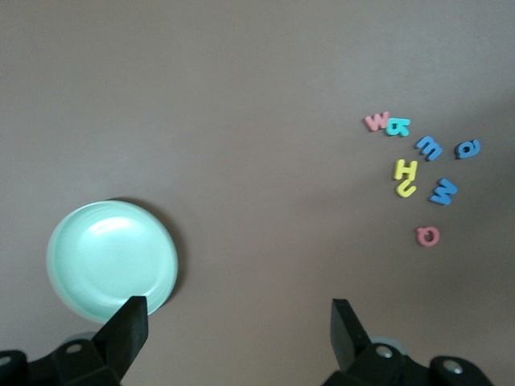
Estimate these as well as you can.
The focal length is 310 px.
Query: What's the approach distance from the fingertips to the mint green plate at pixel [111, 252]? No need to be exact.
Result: Roughly 13 inches
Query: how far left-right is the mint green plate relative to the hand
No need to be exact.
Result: Left: 9 inches
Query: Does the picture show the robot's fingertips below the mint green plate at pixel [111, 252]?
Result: Yes
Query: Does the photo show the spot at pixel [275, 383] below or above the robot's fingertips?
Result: Below
